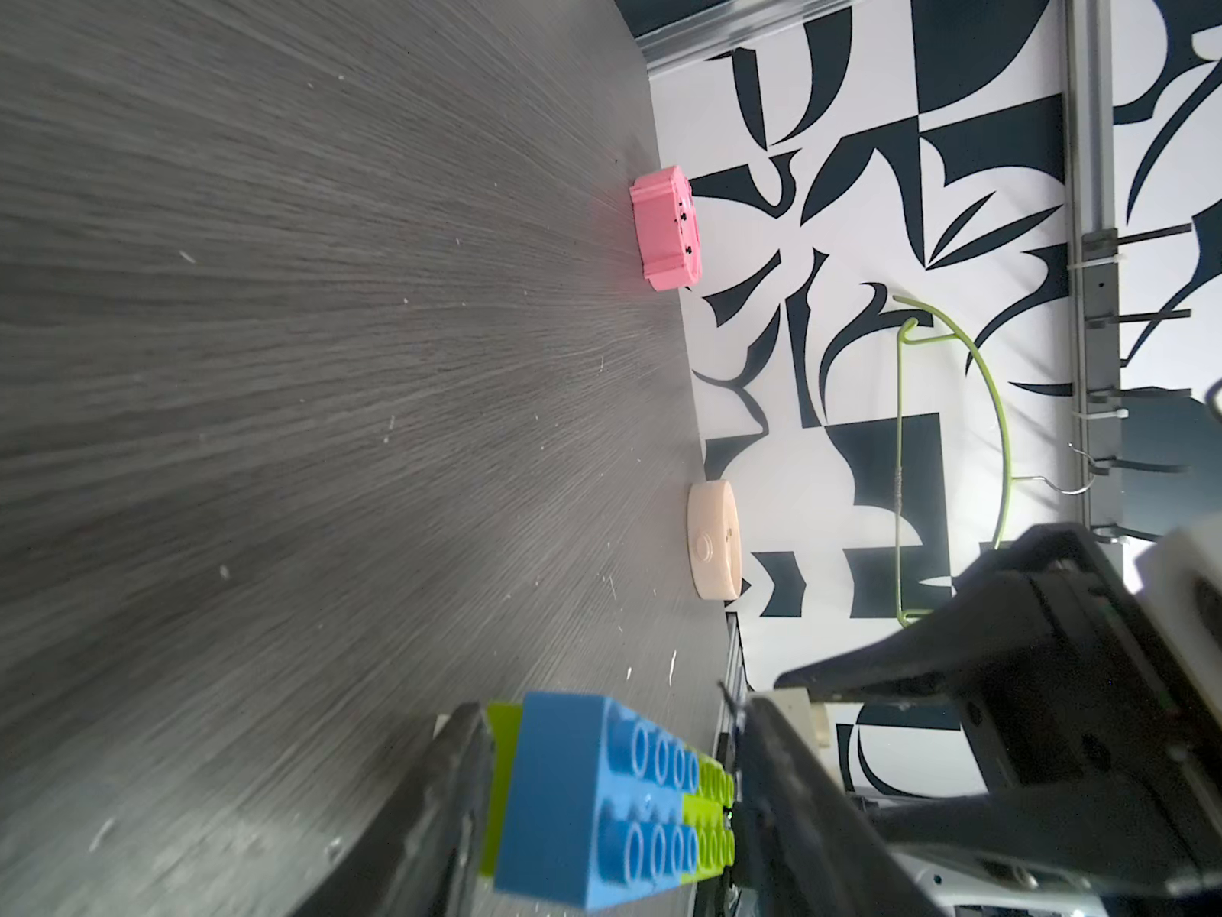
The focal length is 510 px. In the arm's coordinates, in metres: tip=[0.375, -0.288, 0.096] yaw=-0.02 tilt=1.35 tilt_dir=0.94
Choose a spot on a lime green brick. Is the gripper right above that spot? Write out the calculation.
Lime green brick: at (502, 714)
Going straight down, the gripper lands at: (606, 731)
Gap right in the picture ≈ -0.005 m
Gap up in the picture ≈ 0.003 m
Picture right, in the arm's axes = (cos(yaw), sin(yaw)) = (cos(-0.02), sin(-0.02)) = (1.000, -0.020)
Picture up, in the arm's axes = (-sin(yaw), cos(yaw)) = (0.020, 1.000)
Move = gap right · picture right + gap up · picture up = -0.005 · (1.000, -0.020) + 0.003 · (0.020, 1.000) = (-0.005, 0.003) m
New position = tip + move = (0.375, -0.288) + (-0.005, 0.003) = (0.370, -0.285) m
Distance to move = √((-0.005)² + 0.003²) = 0.006 m
Lined up (within 0.02 m)? 0.006 < 0.02, so yes
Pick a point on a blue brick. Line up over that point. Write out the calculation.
Blue brick: at (594, 842)
Going straight down, the gripper lands at: (606, 731)
Gap right in the picture ≈ -0.003 m
Gap up in the picture ≈ -0.015 m
Picture right, in the arm's axes = (cos(yaw), sin(yaw)) = (cos(-0.02), sin(-0.02)) = (1.000, -0.020)
Picture up, in the arm's axes = (-sin(yaw), cos(yaw)) = (0.020, 1.000)
Move = gap right · picture right + gap up · picture up = -0.003 · (1.000, -0.020) + (-0.015) · (0.020, 1.000) = (-0.003, -0.015) m
New position = tip + move = (0.375, -0.288) + (-0.003, -0.015) = (0.372, -0.303) m
Distance to move = √((-0.003)² + (-0.015)²) = 0.015 m
Lined up already (within 0.02 m)? 0.015 < 0.02, so yes
